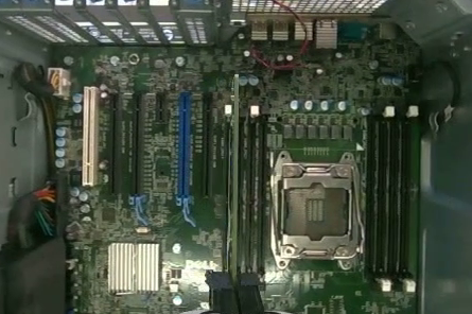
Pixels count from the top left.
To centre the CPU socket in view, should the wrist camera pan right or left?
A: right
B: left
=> A
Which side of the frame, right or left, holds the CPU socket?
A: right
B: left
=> A
